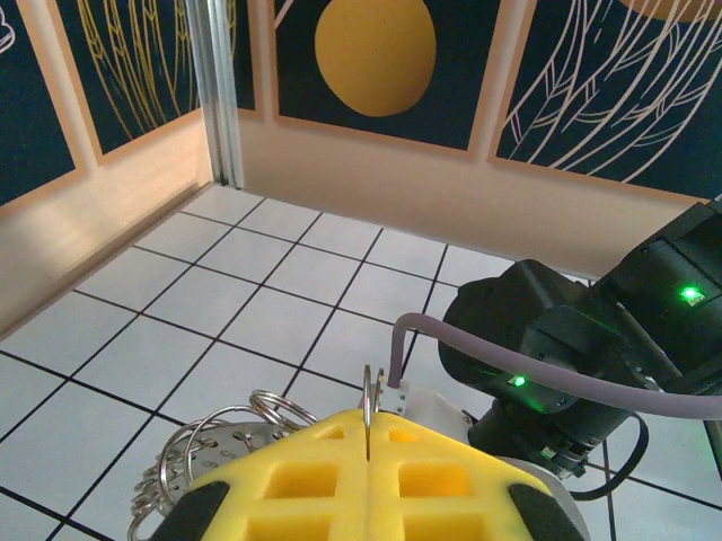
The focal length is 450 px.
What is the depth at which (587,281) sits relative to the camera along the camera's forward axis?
2.110ft

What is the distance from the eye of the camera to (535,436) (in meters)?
0.254

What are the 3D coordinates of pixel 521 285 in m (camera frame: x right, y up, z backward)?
(0.080, -0.006, -0.220)

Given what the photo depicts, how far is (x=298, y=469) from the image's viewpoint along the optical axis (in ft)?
0.236

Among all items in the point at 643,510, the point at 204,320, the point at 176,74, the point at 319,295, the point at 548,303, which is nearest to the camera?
the point at 548,303

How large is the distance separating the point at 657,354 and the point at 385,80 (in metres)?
0.546

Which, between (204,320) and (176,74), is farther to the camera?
(176,74)

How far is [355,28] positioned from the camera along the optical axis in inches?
24.09

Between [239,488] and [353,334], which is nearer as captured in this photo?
[239,488]

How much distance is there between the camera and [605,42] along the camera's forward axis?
52.9 centimetres

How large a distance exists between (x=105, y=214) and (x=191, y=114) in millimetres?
220

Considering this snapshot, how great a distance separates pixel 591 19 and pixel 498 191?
24.3cm

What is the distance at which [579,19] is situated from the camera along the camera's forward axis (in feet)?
1.722

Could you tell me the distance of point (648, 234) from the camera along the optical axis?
0.638 m

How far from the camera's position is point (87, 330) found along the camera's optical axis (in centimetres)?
48.0

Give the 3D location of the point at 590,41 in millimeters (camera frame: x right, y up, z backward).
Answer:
(280, 280, -533)

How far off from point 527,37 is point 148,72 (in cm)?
49.7
